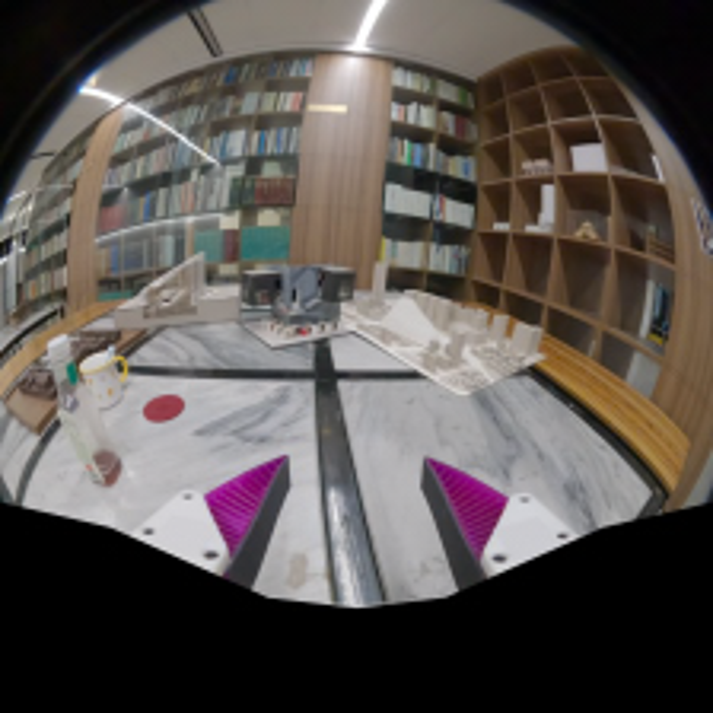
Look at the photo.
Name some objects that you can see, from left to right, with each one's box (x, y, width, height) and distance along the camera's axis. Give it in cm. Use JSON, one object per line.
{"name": "white building model", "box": [115, 255, 127, 73], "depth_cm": 87.2}
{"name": "red round coaster", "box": [143, 395, 42, 28], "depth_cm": 41.8}
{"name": "white architectural city model", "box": [344, 264, 200, 131], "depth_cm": 80.9}

